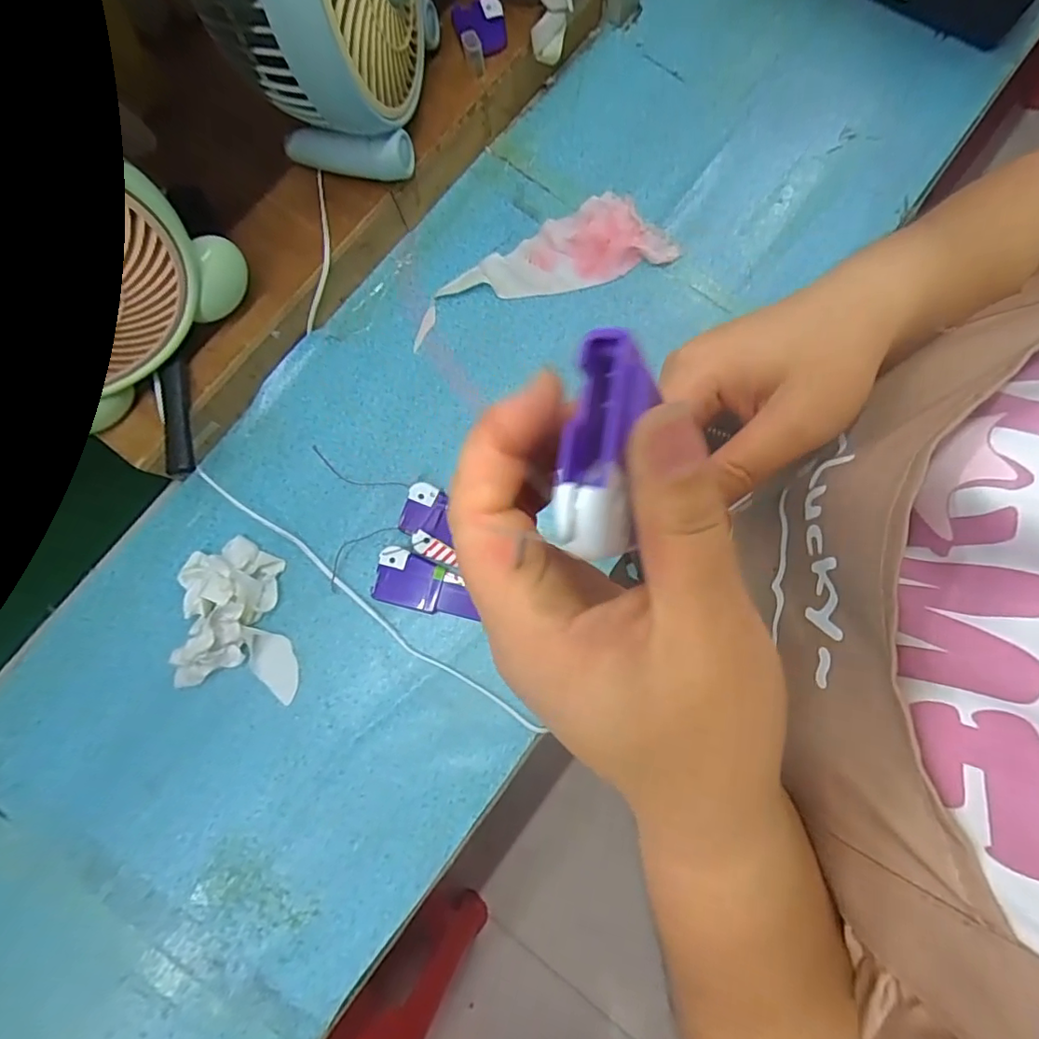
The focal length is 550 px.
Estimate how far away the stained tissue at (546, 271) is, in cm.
58.0
